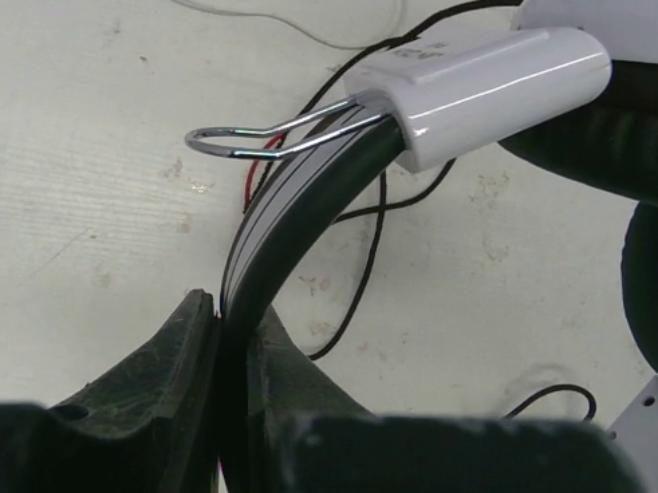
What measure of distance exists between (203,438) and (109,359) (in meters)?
0.330

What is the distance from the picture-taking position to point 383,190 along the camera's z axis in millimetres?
445

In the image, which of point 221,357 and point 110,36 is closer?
point 221,357

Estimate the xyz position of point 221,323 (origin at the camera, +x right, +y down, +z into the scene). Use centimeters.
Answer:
(-2.1, 1.5, 11.2)

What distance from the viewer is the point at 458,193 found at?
46.4cm

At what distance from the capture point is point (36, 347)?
372mm

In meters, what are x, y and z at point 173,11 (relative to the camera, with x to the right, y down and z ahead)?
(-0.111, -0.168, 0.401)

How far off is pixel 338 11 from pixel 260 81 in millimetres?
82

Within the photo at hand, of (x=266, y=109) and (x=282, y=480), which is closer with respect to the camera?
(x=282, y=480)

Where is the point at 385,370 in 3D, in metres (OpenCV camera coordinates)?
(0.041, 0.093, 0.445)

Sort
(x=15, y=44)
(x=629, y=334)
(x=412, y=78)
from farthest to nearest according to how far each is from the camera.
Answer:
(x=629, y=334)
(x=15, y=44)
(x=412, y=78)

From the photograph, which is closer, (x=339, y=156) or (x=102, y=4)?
(x=339, y=156)

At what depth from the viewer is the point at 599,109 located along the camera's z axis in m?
0.105

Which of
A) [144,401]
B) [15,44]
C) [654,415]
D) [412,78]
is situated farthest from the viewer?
[15,44]

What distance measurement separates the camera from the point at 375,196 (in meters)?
0.445

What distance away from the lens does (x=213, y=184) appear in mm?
408

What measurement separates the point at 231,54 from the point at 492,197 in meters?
0.229

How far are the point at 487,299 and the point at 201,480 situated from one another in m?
0.408

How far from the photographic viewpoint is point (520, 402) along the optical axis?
47.8cm

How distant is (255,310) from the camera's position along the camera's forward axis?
10.6cm

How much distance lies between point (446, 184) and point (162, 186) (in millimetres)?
216

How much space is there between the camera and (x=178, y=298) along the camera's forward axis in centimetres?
40.0

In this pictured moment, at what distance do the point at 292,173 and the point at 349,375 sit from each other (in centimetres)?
34.9
